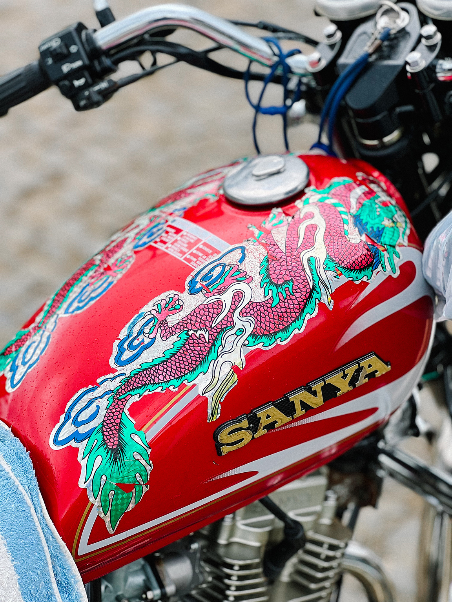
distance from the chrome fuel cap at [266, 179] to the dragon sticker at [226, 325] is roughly 0.157 metres
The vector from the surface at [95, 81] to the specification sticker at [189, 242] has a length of 0.208 metres.
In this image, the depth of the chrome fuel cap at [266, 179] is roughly 0.866 metres.
